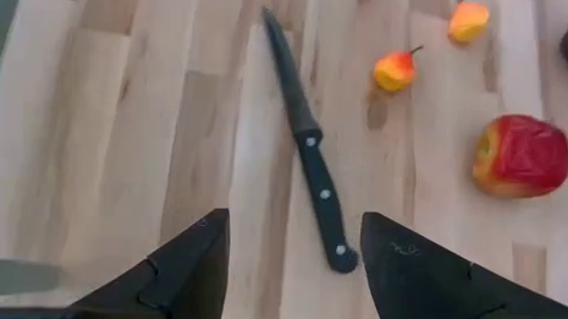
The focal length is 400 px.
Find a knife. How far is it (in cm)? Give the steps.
Position in the image: (307, 157)
Endpoints: (272, 14), (346, 273)
Apparent span = √((346 - 272)² + (273 - 14)²) = 269 px
True span ≈ 20.7 cm
Depth = focal length · true span / apparent span = 400 · 20.7 / 269 = 30.8 cm
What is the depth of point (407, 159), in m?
0.311
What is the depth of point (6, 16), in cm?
13.7
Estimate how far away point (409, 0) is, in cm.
34.9
